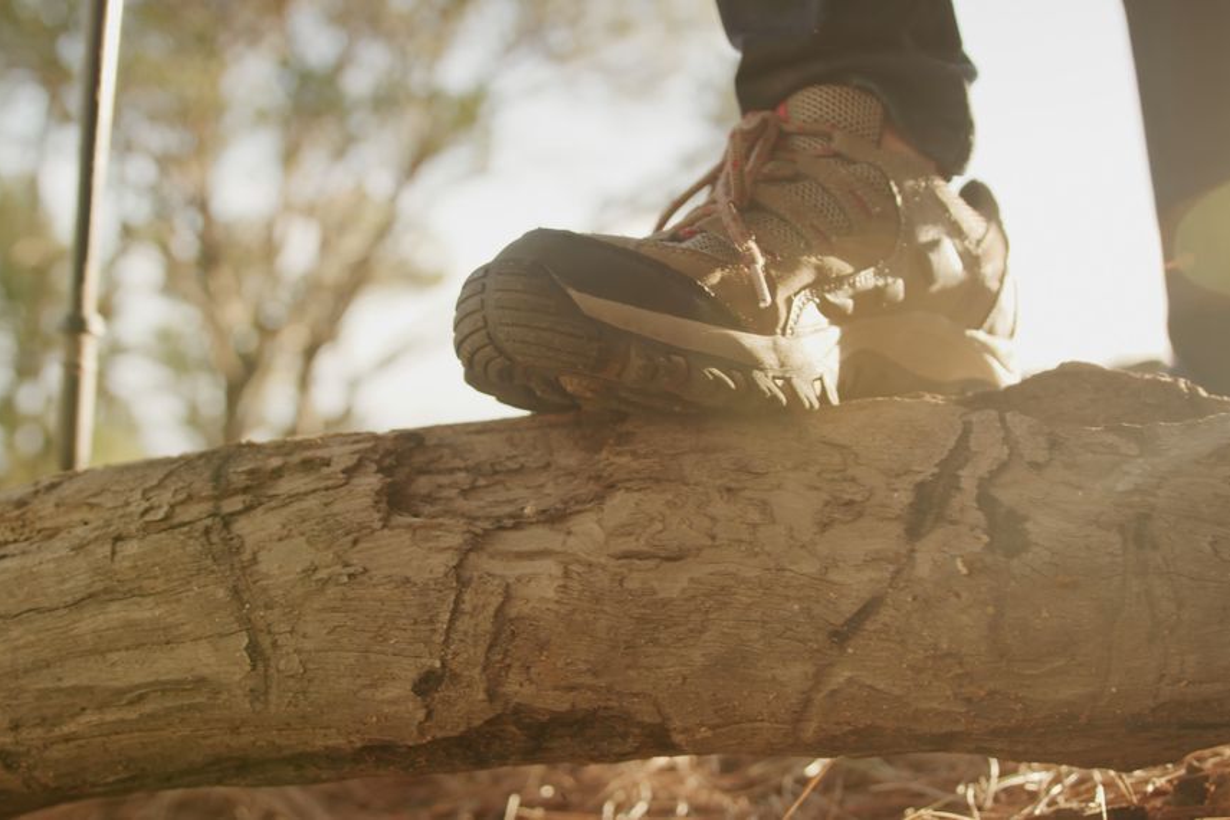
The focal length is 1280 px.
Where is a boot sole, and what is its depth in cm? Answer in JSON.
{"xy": [695, 358], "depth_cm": 53.7}
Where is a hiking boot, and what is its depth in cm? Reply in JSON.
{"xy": [757, 281], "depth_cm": 56.3}
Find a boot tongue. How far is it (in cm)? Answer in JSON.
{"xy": [837, 111], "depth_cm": 63.0}
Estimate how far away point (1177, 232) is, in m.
0.796
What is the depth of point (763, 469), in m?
0.548
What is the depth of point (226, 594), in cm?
54.8
